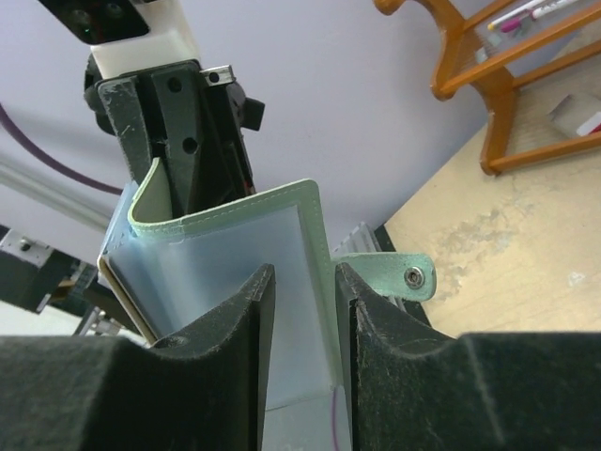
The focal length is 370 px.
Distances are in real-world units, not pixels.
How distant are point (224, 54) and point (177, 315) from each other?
1.794ft

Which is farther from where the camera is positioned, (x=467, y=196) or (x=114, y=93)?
(x=467, y=196)

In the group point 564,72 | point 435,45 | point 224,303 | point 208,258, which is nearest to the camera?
point 224,303

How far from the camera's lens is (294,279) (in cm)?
15.5

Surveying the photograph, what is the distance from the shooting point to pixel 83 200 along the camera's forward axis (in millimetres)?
708

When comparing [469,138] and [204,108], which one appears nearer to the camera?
[204,108]

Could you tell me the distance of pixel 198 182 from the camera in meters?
0.206

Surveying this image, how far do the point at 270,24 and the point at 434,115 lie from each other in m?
0.328

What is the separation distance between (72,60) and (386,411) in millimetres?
701

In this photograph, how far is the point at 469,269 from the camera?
52.3 centimetres

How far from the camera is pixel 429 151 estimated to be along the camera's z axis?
717 millimetres

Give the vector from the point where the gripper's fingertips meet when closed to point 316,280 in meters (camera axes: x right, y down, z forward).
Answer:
(0.006, 0.006, 0.009)

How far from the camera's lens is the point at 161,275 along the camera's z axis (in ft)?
0.486

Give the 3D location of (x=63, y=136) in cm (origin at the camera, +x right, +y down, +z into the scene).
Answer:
(-42.7, -16.5, 64.0)

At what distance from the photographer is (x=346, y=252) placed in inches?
31.45

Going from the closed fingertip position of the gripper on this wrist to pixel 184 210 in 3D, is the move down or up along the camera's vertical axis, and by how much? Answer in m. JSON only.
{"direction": "up", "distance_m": 0.026}

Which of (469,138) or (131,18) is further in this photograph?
(469,138)

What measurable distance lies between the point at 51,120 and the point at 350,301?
2.356 feet

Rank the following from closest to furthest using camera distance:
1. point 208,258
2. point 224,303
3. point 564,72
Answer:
point 224,303 < point 208,258 < point 564,72

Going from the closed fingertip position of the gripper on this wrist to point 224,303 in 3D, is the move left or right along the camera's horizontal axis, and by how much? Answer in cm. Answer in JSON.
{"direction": "left", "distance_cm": 2.1}

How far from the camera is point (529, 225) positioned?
47.9 centimetres

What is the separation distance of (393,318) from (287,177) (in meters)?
0.653

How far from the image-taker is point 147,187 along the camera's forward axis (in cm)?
17.2

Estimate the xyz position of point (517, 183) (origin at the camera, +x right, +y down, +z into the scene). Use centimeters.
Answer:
(30.4, -6.7, 52.7)

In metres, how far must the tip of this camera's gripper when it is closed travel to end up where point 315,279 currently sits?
0.012

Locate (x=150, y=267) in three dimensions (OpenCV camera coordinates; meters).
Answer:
(-0.062, 0.015, 0.146)

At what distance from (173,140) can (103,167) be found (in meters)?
0.572
